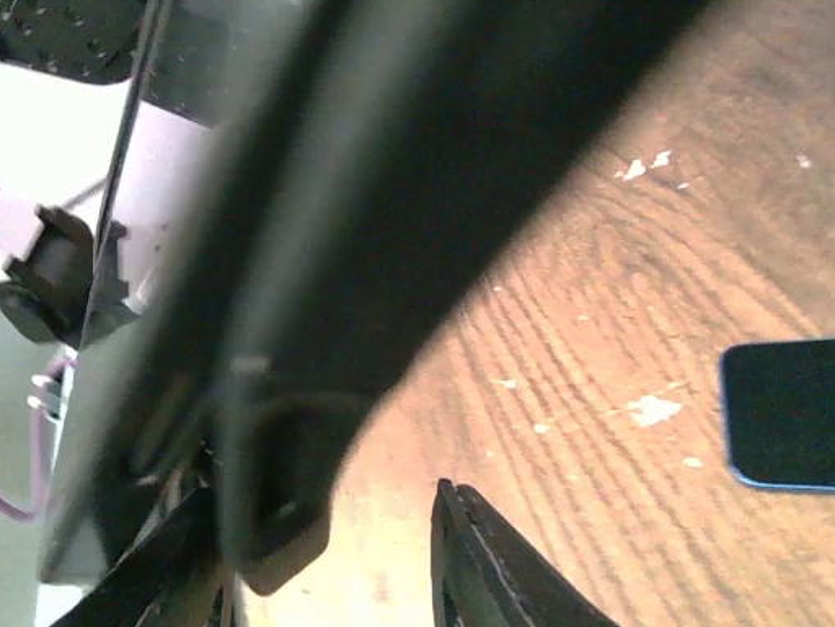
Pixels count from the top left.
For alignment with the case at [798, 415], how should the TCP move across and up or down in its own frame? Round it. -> 21 cm right, then 10 cm down
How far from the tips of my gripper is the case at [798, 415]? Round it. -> 28 cm
